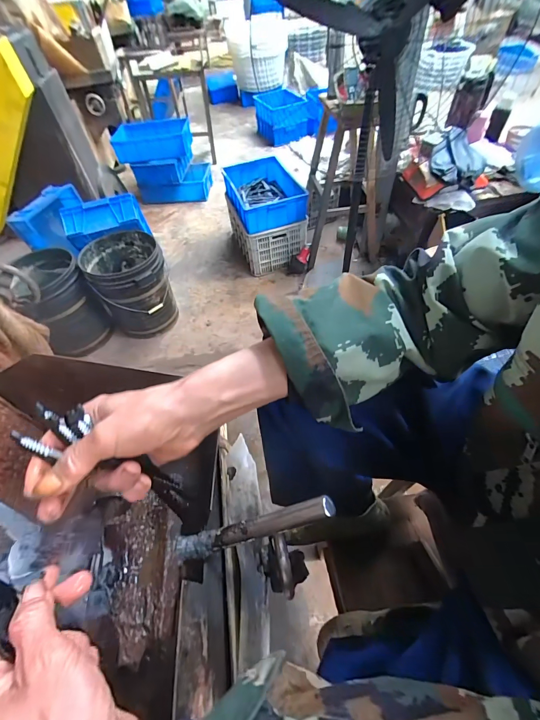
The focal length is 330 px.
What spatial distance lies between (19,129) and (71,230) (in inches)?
35.61

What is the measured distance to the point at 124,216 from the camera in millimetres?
1595

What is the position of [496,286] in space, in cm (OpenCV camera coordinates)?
(17.0, -5.5, 24.4)

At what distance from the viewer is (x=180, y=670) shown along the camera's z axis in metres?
0.271

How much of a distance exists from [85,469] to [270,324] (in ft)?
0.601

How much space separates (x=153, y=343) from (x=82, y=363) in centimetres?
147.5

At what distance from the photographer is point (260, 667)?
0.669 ft

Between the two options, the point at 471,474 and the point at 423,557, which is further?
the point at 423,557

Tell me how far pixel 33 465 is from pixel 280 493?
1.375 feet

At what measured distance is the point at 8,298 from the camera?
0.661m

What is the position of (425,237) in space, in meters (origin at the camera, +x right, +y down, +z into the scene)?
(0.786, -0.620, 1.641)

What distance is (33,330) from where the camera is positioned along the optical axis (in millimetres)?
597

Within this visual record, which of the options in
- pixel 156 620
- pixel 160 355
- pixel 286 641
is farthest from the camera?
pixel 160 355

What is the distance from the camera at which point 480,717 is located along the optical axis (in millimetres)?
190

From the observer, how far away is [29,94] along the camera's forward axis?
5.815ft

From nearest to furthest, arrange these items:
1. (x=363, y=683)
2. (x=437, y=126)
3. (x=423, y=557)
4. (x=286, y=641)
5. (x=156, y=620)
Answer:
(x=363, y=683) < (x=156, y=620) < (x=423, y=557) < (x=286, y=641) < (x=437, y=126)

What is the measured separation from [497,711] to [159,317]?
1731 millimetres

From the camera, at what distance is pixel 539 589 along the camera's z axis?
0.255m

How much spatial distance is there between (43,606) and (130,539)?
13.2 centimetres

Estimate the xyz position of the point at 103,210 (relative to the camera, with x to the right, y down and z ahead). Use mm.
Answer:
(-817, -734, 1592)

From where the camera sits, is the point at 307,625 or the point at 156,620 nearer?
the point at 156,620

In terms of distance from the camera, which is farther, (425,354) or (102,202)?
(102,202)

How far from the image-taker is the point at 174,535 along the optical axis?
350 millimetres
